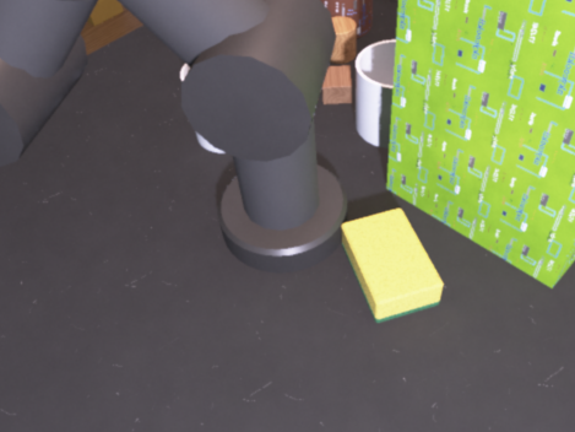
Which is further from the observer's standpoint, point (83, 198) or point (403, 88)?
point (83, 198)

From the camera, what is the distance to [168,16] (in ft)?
1.234

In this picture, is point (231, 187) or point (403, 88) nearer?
point (403, 88)

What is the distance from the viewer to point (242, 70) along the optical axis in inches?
14.83

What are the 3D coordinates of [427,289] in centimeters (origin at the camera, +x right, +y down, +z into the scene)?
(11.7, 6.1, 47.6)

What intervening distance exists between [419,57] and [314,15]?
9.4 cm

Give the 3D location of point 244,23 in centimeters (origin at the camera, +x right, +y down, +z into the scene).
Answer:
(-2.9, -13.1, 38.6)

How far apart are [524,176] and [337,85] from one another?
291 millimetres

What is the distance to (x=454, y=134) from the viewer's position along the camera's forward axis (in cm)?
47.7

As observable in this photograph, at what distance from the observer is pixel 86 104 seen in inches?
29.02

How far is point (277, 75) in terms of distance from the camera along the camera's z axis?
373 mm

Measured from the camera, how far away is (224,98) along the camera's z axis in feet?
1.309

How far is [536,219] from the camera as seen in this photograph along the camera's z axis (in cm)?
46.6

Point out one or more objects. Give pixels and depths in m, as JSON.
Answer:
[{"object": "cylinder", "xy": [343, 41], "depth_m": 0.722}, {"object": "sponge", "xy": [390, 265], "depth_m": 0.494}, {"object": "block", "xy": [337, 85], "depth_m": 0.677}]

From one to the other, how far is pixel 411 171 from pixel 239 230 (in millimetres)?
175

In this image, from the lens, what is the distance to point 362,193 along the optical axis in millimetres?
596

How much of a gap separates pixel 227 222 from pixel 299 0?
0.705 feet

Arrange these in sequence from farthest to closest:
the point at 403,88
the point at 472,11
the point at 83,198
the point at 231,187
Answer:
the point at 83,198, the point at 231,187, the point at 403,88, the point at 472,11
